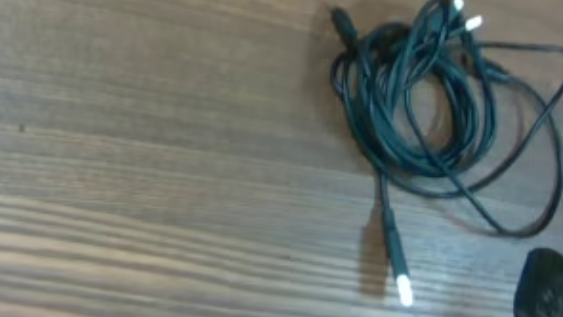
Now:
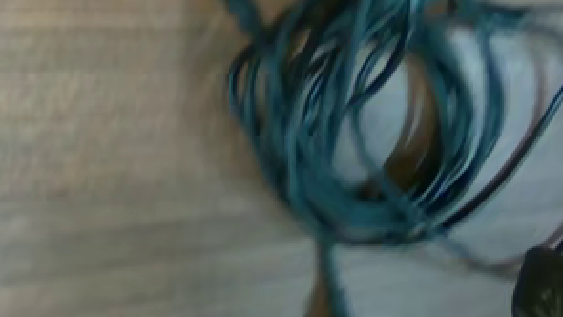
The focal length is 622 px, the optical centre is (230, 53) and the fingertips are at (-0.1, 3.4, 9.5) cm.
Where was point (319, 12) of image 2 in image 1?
[383, 41]
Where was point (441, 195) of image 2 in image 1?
[460, 166]
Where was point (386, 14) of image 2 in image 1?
[425, 40]
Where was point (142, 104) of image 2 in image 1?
[283, 68]
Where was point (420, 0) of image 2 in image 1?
[445, 36]
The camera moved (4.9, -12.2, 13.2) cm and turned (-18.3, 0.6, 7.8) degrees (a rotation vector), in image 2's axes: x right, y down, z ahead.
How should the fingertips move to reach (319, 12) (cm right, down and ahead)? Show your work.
Same point in image 1: (383, 41)
Lens distortion: small
Corrected for the turn = (383, 41) rotated by (18.3, -0.6, -7.8) degrees = (368, -187)
Shift in y = -187 − 12 = -199 px
Pixels from centre = -187 − 53 = -240 px
Depth = (focal length × move down − pixels from centre × move ahead) / shift = (622 × (-12.2) − (-240) × 13.2) / (-199) = (-7588.4 − (-3168)) / (-199) = -4420.4 / (-199) = 22.2 cm
Right of the camera = (x − centre x) × depth / focal length = (319 − 230) × 22.2 / 622 = 3.2 cm
Down from the camera = (y − centre y) × depth / focal length = (12 − 53) × 22.2 / 622 = -1.5 cm
Offset = (right, down, depth) − fingertips = (3.2, -1.5, 22.2) − (-0.1, 3.4, 9.5) = (3.3, -4.9, 12.7) cm
Would the fingertips close on that exact spot? no
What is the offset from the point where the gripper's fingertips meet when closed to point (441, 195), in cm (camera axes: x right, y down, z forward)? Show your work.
Same point in image 1: (460, 166)
Lens distortion: small
Corrected for the turn = (460, 166) rotated by (18.3, -0.6, -7.8) degrees = (452, -66)
Shift in y = -66 − 195 = -261 px
Pixels from centre = -66 − 53 = -119 px
Depth = (focal length × move down − pixels from centre × move ahead) / shift = (622 × (-12.2) − (-119) × 13.2) / (-261) = (-7588.4 − (-1570.8)) / (-261) = -6017.6 / (-261) = 23.1 cm
Right of the camera = (x − centre x) × depth / focal length = (441 − 230) × 23.1 / 622 = 7.8 cm
Down from the camera = (y − centre y) × depth / focal length = (195 − 53) × 23.1 / 622 = 5.3 cm
Offset = (right, down, depth) − fingertips = (7.8, 5.3, 23.1) − (-0.1, 3.4, 9.5) = (7.9, 1.9, 13.6) cm
Would the fingertips close on that exact spot? no
